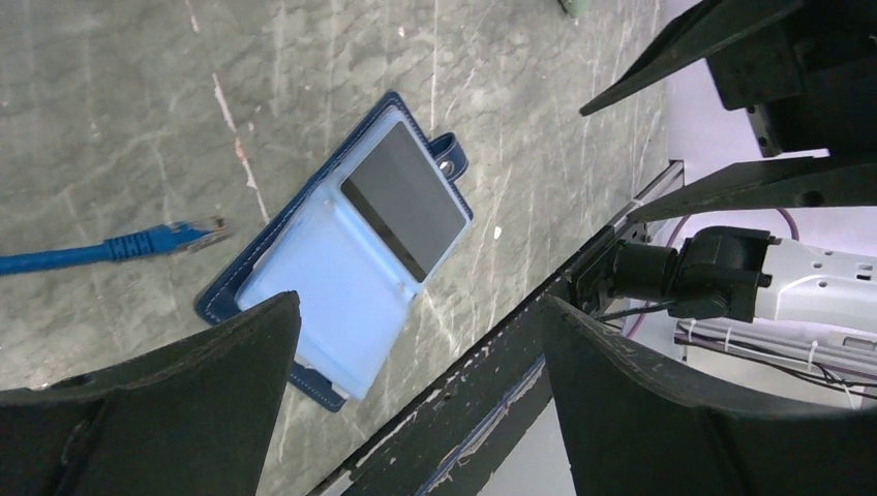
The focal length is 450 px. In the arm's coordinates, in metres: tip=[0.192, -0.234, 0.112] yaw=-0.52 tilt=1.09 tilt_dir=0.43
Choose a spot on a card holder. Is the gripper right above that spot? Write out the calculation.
Card holder: pixel (355, 245)
Where the gripper would land: (287, 276)
Error right in the image ≈ 0.041 m
Error up in the image ≈ 0.012 m
Image right, in the arm's axes = (cos(yaw), sin(yaw)) = (cos(-0.52), sin(-0.52)) = (0.868, -0.497)
Image up, in the arm's axes = (-sin(yaw), cos(yaw)) = (0.497, 0.868)
Move = error right × image right + error up × image up = 0.041 × (0.868, -0.497) + 0.012 × (0.497, 0.868) = (0.042, -0.010) m
New position = tip + move = (0.192, -0.234) + (0.042, -0.010) = (0.234, -0.244) m
Distance to move = √(0.042² + (-0.010)²) = 0.043 m
Lined up (within 0.02 m)? 0.043 ≥ 0.02, so no
